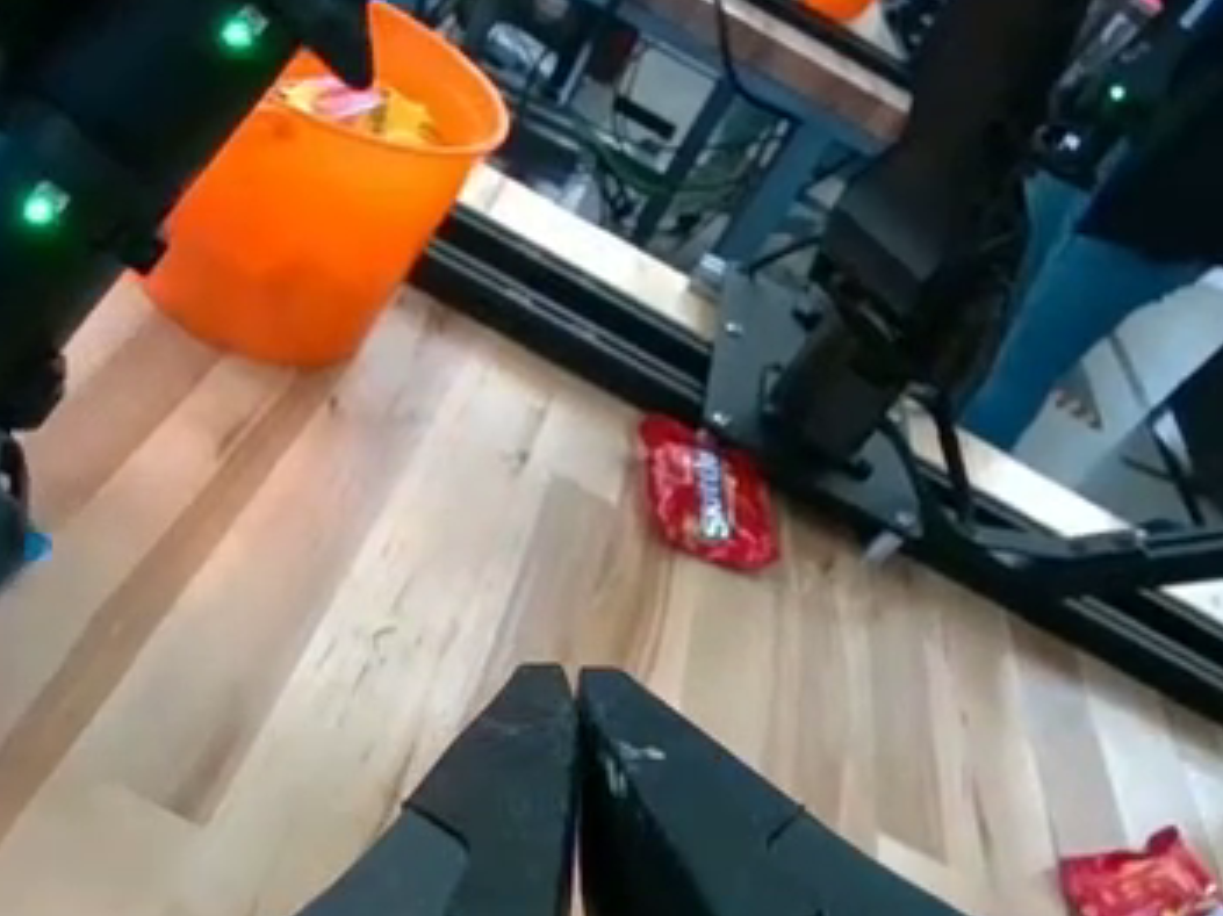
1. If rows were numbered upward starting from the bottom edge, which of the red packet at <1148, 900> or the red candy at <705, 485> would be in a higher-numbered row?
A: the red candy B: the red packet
A
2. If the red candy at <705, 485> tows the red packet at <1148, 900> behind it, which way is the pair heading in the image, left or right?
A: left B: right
A
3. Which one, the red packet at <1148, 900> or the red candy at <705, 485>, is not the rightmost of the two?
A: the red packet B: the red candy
B
